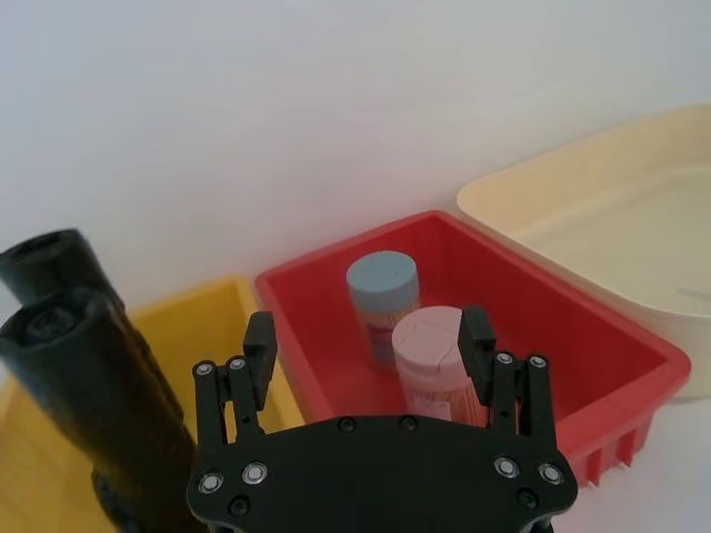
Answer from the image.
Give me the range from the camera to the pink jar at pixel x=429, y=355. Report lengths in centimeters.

Close to 23.2 cm.

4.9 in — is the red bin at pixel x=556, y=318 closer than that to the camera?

No

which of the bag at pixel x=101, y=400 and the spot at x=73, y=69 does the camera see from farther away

That would be the spot at x=73, y=69.

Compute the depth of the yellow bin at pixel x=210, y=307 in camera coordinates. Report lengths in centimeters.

35.8 cm, roughly.

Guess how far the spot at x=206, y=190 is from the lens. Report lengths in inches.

13.5 in.

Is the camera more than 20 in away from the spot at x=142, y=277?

No

